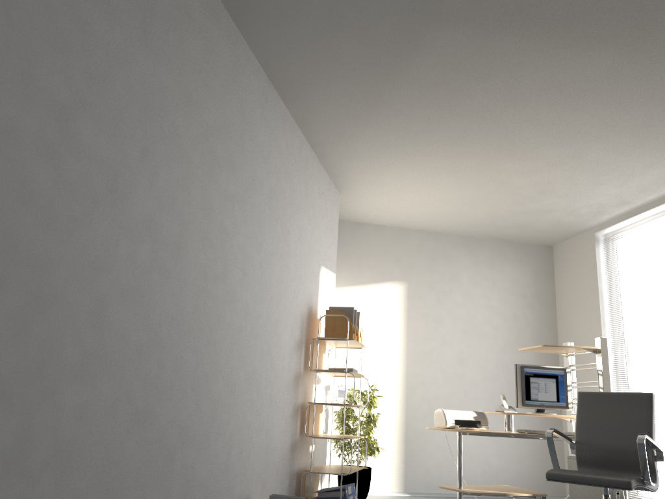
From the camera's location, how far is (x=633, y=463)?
3.65 meters

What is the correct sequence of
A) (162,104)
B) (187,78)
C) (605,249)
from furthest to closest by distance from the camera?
(605,249) > (187,78) > (162,104)

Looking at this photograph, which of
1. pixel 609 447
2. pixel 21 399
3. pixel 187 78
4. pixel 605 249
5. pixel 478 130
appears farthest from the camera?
pixel 605 249

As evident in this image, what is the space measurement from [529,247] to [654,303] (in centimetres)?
181

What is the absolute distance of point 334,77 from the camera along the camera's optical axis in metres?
3.89

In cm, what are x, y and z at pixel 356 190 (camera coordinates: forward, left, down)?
(584, -25, -60)

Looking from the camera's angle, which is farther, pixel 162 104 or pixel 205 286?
pixel 205 286

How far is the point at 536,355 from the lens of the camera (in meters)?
6.90

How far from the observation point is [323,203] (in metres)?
5.31

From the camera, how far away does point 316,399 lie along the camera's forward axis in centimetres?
498

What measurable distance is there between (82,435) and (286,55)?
2.57 metres

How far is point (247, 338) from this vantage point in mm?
3515

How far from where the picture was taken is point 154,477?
248 centimetres

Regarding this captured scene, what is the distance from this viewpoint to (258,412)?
144 inches

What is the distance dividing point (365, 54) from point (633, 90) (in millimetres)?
1833

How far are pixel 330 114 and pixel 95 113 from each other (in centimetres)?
246

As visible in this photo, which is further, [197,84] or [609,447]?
[609,447]

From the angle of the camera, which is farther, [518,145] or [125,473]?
[518,145]

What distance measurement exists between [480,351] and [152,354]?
16.5ft

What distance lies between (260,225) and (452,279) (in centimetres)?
373

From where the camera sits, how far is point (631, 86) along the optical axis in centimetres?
382

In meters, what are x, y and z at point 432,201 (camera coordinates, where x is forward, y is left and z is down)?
(6.04, -1.05, -0.50)

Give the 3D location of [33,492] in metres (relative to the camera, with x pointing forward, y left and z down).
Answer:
(1.81, 0.94, 0.76)
